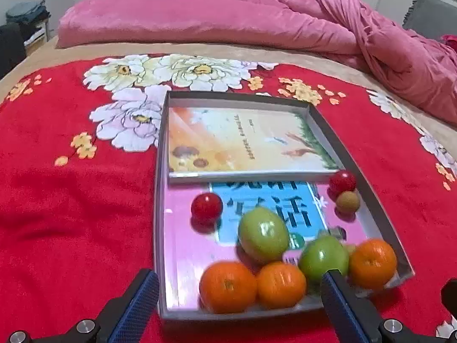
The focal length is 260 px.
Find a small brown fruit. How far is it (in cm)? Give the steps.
Location: (348, 202)
Edges: (338, 213), (357, 194)
Size in pixels = √((357 - 338)² + (213 - 194)²) = 27 px
True size ≈ 2.9 cm
Depth = focal length · true size / size in pixels = 260 · 2.9 / 27 = 27.9 cm
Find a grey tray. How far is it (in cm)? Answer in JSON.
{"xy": [369, 189], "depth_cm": 27.5}
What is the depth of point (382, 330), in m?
0.072
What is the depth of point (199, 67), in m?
0.449
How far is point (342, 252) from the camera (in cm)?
20.1
